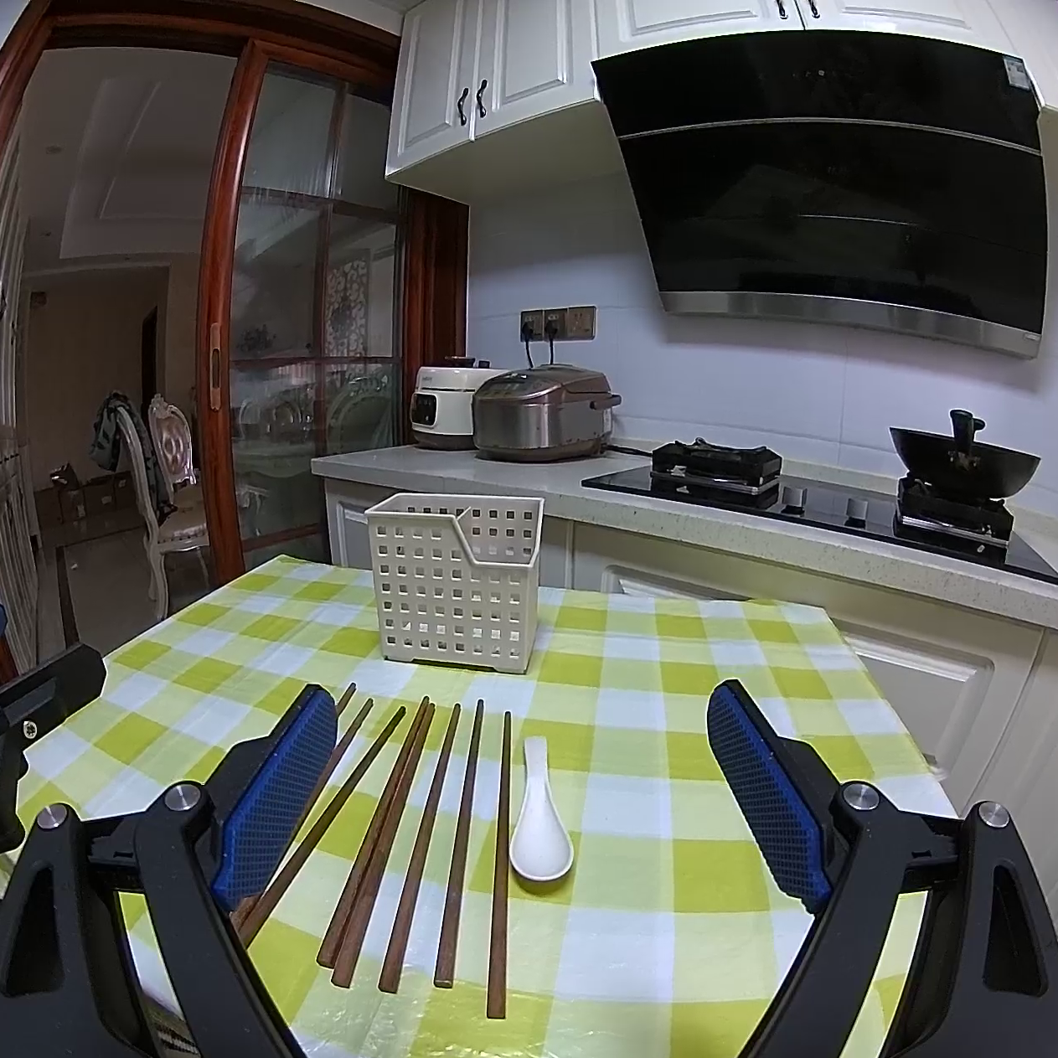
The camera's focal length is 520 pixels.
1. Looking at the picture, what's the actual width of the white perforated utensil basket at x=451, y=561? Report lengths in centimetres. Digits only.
14.7
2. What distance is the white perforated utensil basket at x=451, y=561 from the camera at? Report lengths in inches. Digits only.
17.3
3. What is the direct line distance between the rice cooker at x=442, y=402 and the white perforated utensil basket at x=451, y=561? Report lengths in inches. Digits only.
37.4
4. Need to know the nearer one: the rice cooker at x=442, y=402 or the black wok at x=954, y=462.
black wok
